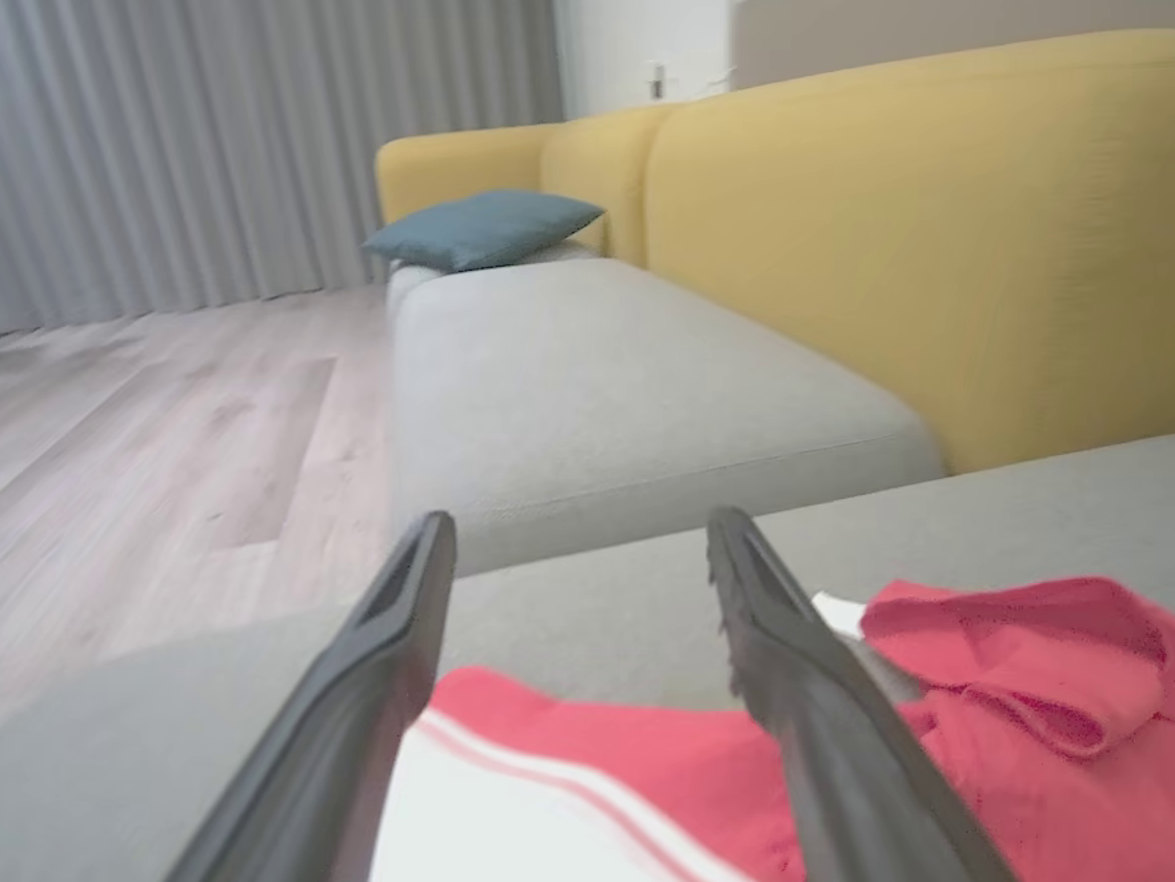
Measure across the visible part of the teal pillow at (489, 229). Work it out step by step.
Actual size ~ 65.0 cm
Edge pixels: (363, 247), (603, 214)
Apparent size = sqrt((603 - 363)**2 + (247 - 214)**2) = 242 px
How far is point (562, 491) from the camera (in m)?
0.584
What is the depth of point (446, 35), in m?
3.101
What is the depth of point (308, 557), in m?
1.130
